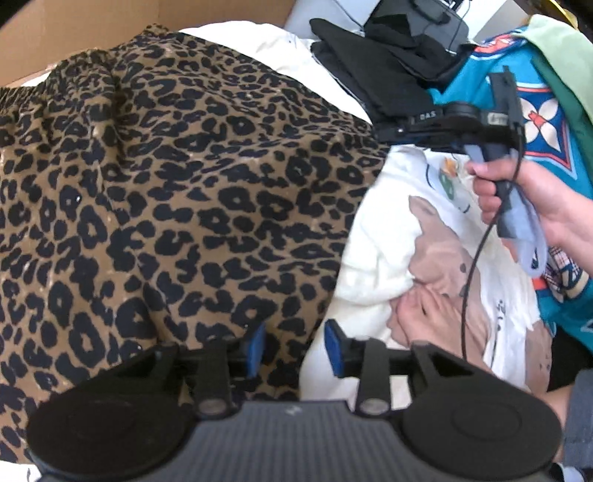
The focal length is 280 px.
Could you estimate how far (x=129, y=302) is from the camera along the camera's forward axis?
0.494ft

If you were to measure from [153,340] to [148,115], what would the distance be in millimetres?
204

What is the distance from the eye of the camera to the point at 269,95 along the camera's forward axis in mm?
271

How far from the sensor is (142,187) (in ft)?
0.585

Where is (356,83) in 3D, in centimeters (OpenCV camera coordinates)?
(9.7, -27.6, 35.7)

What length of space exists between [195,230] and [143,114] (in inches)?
5.65

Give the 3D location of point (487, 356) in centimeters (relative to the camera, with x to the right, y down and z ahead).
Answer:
(24.2, 12.2, 26.6)

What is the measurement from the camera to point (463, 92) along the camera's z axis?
0.376 m

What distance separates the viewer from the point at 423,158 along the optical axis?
13.17 inches

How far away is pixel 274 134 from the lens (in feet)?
0.844

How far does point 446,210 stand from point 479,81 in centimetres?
30.1

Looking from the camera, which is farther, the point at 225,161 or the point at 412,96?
the point at 412,96

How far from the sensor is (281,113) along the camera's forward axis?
26.7 cm

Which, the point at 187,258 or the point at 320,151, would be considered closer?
the point at 187,258

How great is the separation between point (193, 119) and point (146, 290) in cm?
16.0

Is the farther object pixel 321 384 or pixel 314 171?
pixel 314 171

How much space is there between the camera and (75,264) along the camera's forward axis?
0.142 metres

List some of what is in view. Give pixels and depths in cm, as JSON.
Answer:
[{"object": "leopard-print garment", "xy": [178, 193], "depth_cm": 18.8}, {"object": "cream bedsheet", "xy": [374, 260], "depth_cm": 24.5}]
